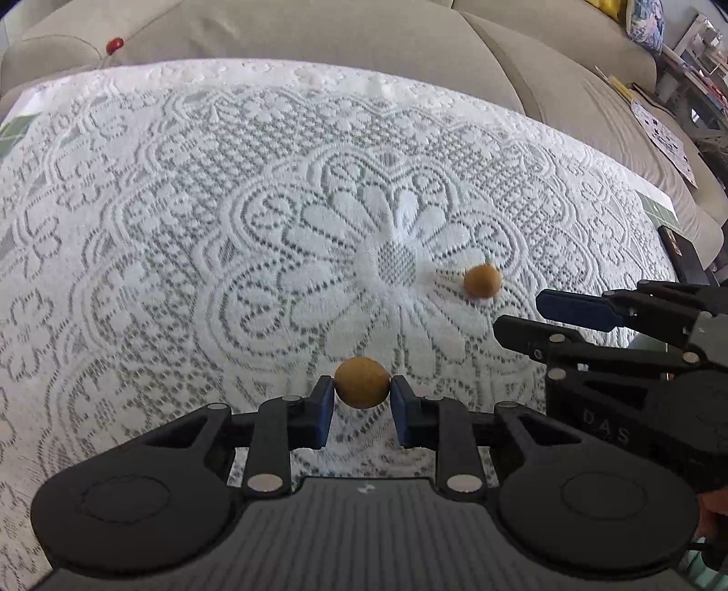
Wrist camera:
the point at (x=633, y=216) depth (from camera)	37 cm.
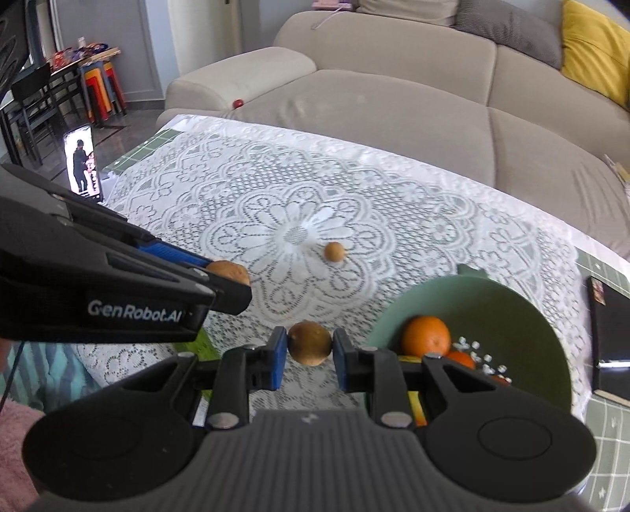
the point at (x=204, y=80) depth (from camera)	79 cm.
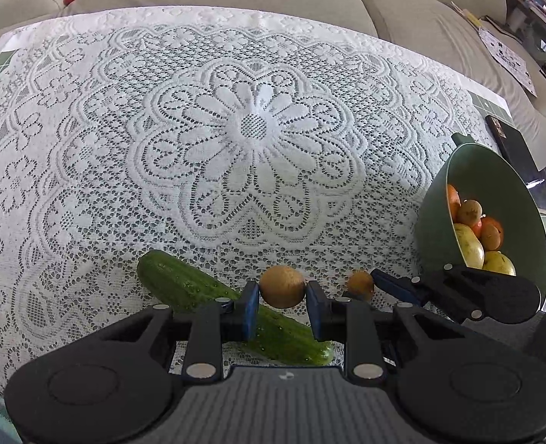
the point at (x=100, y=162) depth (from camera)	24 cm.
